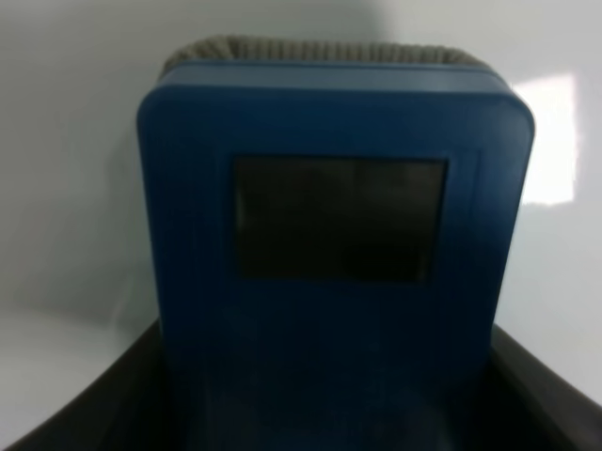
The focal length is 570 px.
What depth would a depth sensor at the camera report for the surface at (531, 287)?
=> 0.129 metres
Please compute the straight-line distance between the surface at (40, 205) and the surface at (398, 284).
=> 0.074 metres
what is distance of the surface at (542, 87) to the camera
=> 0.115 metres
